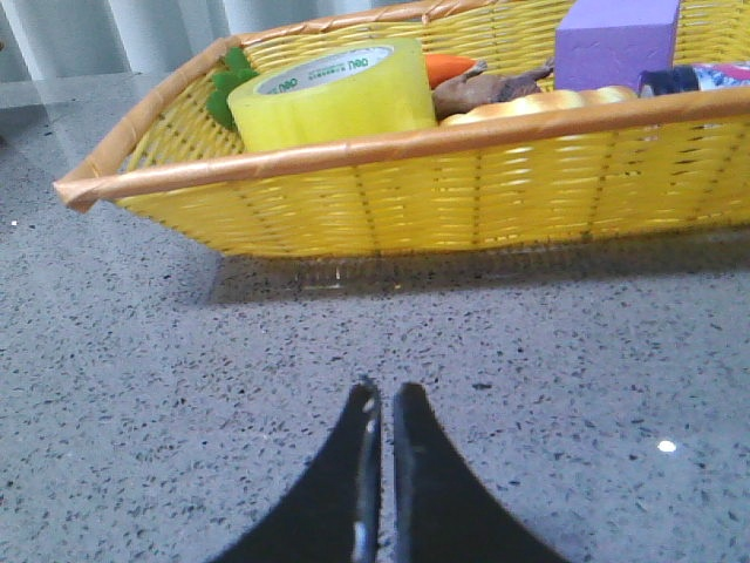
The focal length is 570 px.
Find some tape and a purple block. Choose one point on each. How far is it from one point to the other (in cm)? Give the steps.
Tape: pixel (334, 95), depth ≈ 28.0 cm
Purple block: pixel (615, 40), depth ≈ 32.2 cm
Offset across the image ≈ 15.9 cm
Depth offset = 32.2 - 28.0 = 4.2 cm
Straight-line distance = sqrt(offset across the image^2 + depth offset^2) = sqrt(15.9^2 + 4.2^2) = 16.4 cm
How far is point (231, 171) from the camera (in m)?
0.207
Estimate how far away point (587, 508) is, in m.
0.152
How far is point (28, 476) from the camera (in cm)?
18.3
